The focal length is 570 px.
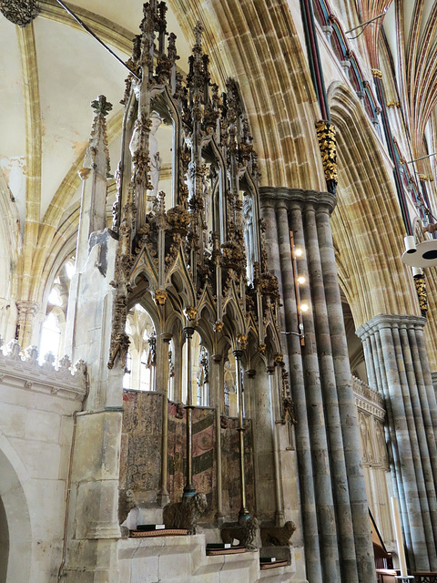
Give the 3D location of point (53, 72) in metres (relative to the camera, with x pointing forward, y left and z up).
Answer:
(13.71, 3.99, 5.29)

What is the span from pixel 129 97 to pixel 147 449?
420 centimetres

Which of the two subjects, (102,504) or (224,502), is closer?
(102,504)

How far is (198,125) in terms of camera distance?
7.55 metres

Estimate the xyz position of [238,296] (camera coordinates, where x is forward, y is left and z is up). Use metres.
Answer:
(6.76, -0.23, -0.06)

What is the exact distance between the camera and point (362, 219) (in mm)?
15398

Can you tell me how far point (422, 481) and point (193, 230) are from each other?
8.75 metres

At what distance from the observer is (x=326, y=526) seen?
7109 mm

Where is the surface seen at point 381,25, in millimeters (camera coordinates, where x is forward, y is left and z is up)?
(19797, -5665, 9252)

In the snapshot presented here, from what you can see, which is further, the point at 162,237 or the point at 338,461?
the point at 338,461

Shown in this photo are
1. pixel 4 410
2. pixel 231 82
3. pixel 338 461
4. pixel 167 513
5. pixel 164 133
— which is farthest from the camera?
pixel 164 133

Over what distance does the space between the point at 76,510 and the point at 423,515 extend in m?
9.43

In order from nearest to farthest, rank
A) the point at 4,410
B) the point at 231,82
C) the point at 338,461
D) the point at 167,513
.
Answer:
the point at 4,410 < the point at 167,513 < the point at 338,461 < the point at 231,82

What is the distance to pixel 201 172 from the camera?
7230 millimetres

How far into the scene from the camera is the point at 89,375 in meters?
5.28

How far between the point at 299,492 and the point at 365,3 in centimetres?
1621

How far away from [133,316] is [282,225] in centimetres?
1011

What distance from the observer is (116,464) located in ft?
15.9

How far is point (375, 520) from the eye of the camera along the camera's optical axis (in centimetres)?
1113

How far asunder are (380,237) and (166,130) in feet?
20.6

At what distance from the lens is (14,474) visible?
4492 millimetres

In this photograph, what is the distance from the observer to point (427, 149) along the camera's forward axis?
28172 millimetres

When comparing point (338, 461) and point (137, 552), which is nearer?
point (137, 552)
